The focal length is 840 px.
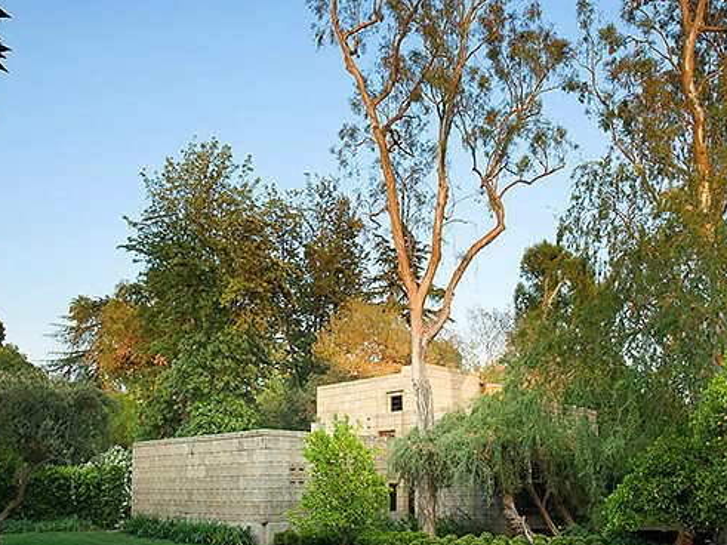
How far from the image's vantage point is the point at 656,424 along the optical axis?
14.2 m

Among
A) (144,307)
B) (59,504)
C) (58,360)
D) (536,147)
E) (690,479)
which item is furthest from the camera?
(58,360)

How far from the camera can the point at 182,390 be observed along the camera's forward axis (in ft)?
95.9

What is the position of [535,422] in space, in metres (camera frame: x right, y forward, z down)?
(3.41, 16.69, 2.97)

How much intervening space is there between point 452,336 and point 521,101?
2336cm

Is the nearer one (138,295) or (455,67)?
(455,67)

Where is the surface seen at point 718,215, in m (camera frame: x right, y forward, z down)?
(6.07, 14.25, -0.98)

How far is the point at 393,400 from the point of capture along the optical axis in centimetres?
2507

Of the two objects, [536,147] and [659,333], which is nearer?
[659,333]

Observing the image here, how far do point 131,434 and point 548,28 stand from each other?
25.3 meters

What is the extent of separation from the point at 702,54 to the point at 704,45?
0.26m

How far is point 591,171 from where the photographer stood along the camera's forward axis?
1623 centimetres

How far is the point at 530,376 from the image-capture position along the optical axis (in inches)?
691

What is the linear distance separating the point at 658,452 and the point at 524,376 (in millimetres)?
4522

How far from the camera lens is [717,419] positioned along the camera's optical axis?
10.4m

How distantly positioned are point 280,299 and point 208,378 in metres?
4.91

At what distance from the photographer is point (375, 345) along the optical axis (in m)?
36.7

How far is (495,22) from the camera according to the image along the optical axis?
21841mm

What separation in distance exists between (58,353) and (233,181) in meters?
17.3

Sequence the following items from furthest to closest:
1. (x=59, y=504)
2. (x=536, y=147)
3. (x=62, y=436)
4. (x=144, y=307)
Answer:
(x=144, y=307)
(x=59, y=504)
(x=536, y=147)
(x=62, y=436)

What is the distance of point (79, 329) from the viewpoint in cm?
4260

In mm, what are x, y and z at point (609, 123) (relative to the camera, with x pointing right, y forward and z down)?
(6044, 20482, -3661)

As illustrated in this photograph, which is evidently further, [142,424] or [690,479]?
[142,424]
